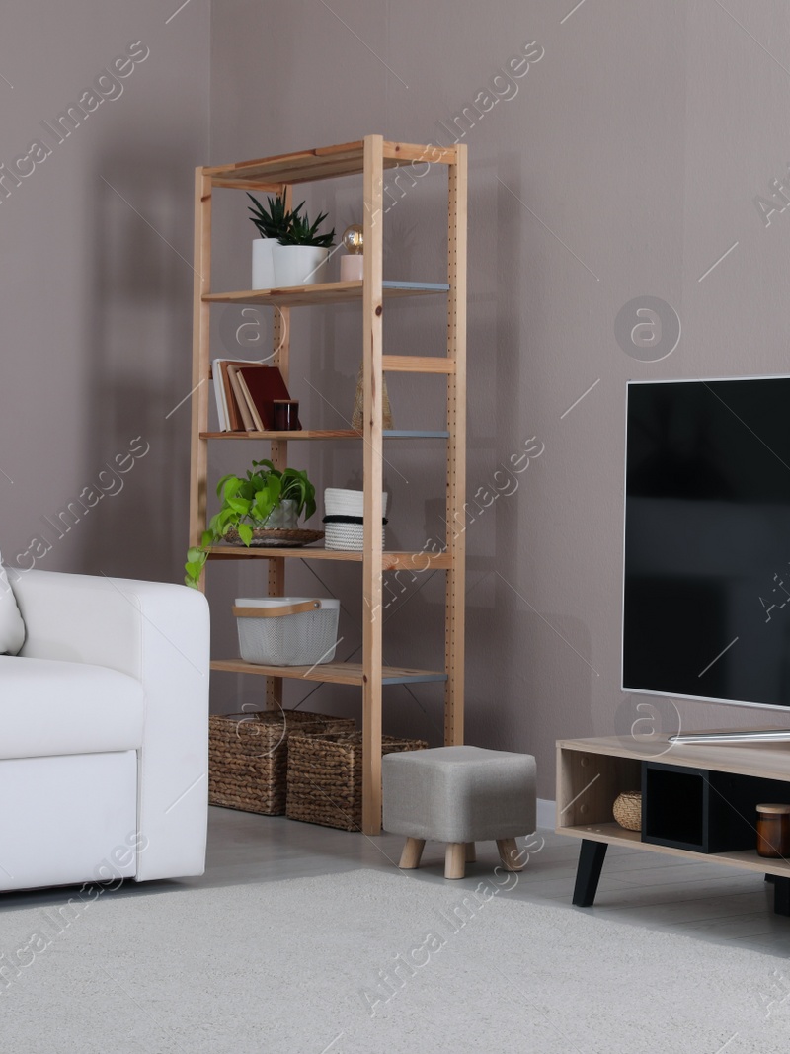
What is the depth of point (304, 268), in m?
4.69
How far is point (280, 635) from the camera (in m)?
4.67
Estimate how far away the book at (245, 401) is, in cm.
480.5
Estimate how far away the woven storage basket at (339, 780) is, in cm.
444.1
